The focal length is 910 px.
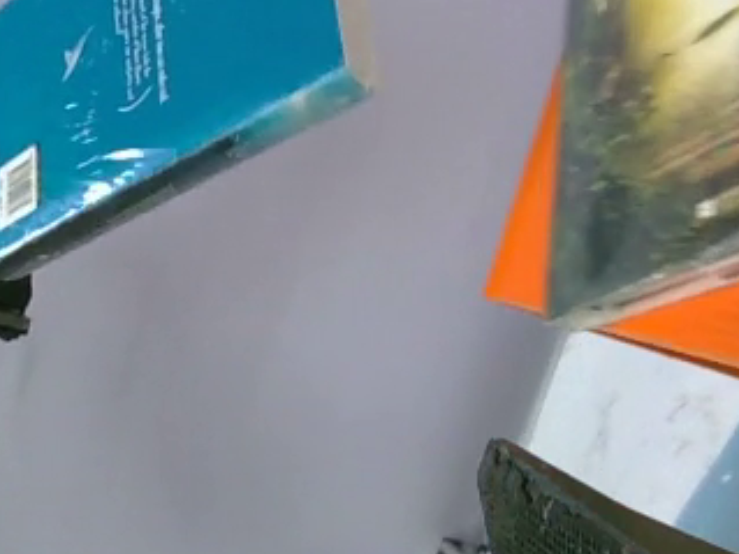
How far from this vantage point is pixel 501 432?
98.2 centimetres

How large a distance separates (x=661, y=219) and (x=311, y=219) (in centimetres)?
61.5

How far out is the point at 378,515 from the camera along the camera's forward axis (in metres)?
0.943

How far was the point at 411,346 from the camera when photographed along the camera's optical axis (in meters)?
0.926

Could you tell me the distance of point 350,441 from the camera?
918 mm

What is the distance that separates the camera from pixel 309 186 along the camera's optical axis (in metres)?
0.860

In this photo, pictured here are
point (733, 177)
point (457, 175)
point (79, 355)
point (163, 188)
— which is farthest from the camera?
point (457, 175)

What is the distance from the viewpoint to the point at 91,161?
389 mm

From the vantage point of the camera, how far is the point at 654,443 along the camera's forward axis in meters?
0.755

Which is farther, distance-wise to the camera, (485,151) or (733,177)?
(485,151)

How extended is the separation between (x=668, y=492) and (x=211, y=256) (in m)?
0.430

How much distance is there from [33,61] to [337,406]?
0.539 metres

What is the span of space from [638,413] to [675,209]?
55.0 centimetres

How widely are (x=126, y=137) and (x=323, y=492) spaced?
0.607 m

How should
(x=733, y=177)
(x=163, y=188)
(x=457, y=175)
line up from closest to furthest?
(x=733, y=177), (x=163, y=188), (x=457, y=175)

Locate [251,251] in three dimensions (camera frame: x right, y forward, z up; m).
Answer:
(-0.112, 0.848, 0.024)

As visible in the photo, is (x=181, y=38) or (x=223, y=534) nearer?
(x=181, y=38)

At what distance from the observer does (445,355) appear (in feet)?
3.091

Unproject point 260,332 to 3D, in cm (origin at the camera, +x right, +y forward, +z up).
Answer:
(-10.5, 86.3, -5.4)

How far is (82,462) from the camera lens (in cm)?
81.4

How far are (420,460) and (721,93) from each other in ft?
2.406

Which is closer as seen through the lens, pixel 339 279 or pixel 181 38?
pixel 181 38

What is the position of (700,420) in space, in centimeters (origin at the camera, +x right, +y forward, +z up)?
(24.5, 71.9, -10.9)
